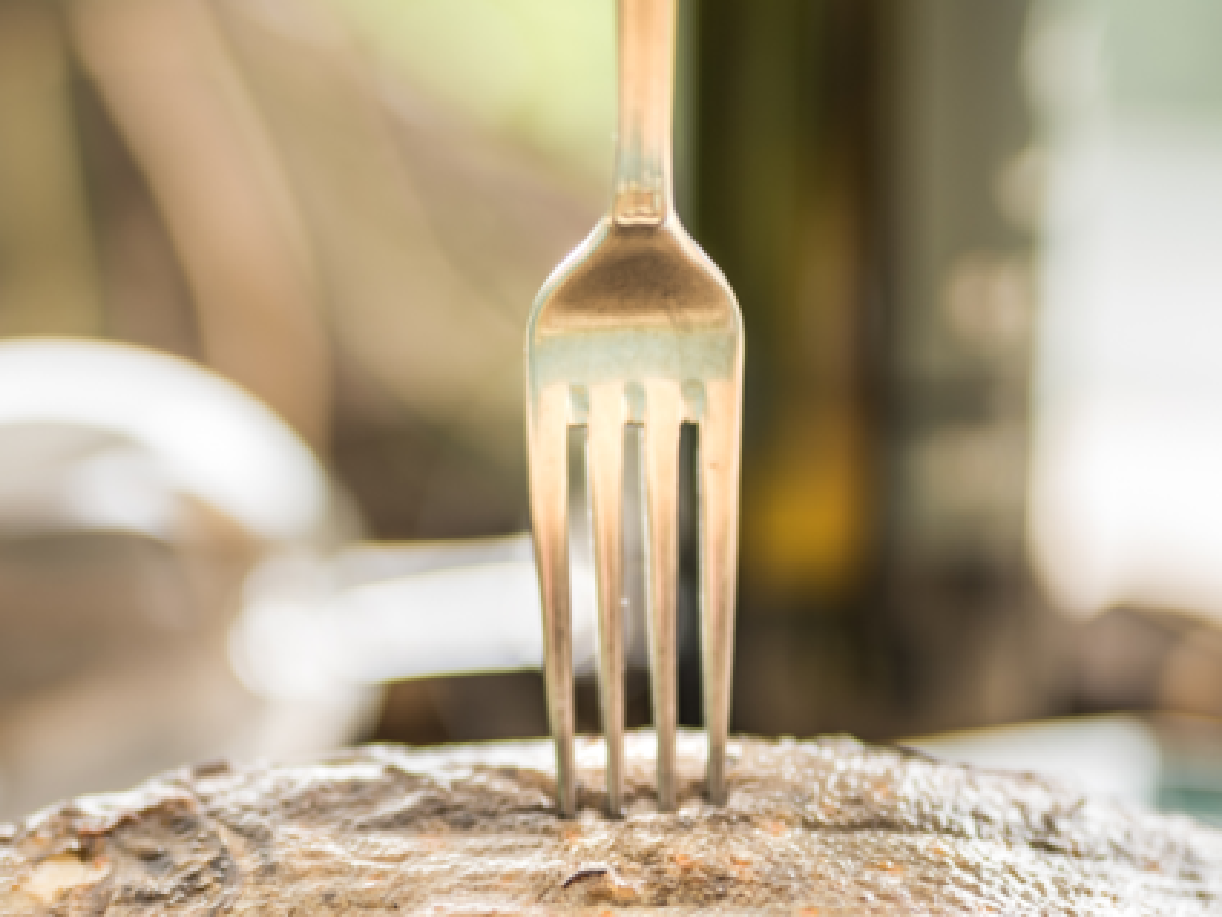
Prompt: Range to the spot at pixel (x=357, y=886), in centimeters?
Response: About 32 cm.

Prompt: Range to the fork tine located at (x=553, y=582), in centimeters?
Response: About 31 cm.

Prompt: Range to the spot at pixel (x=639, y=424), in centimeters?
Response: About 32 cm.

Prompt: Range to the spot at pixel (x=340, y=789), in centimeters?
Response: About 34 cm.

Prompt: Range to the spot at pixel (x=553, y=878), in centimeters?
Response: About 31 cm.

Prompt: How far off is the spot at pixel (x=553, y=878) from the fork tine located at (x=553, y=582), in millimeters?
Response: About 37 mm.

